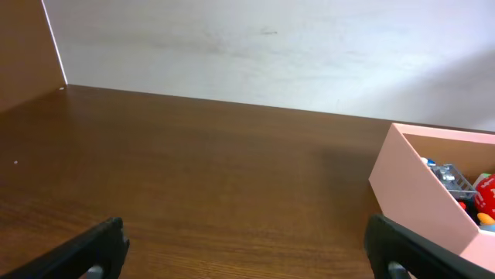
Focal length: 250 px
For the fingertips to be even with the red toy at x=482, y=202, the arm must advance 0.156 m.
To be in line with the red toy at x=482, y=202, the fingertips should slide 0.271 m to the right.
